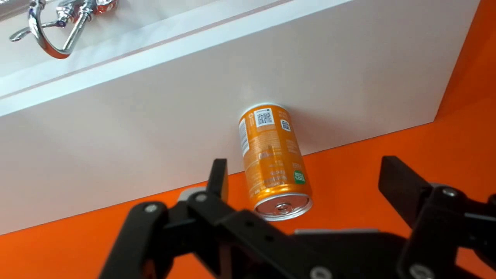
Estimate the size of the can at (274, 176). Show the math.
Real span ≈ 11.4 cm
Edges: (256, 105), (286, 219)
Span in the image = √((286 − 256)² + (219 − 105)²) = 118 px
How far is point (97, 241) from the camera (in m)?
0.39
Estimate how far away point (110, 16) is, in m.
0.70
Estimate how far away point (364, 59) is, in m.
0.26
